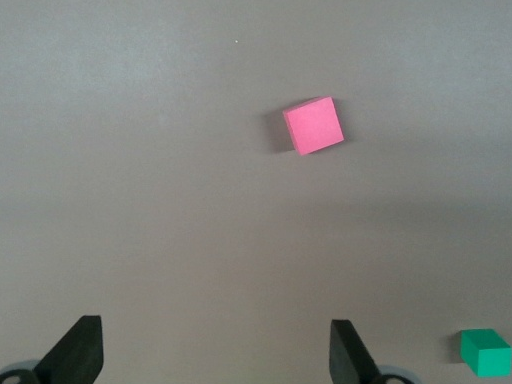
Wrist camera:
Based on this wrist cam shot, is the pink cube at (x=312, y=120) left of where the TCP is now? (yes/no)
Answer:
no
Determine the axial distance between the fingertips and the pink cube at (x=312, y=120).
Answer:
approx. 0.34 m
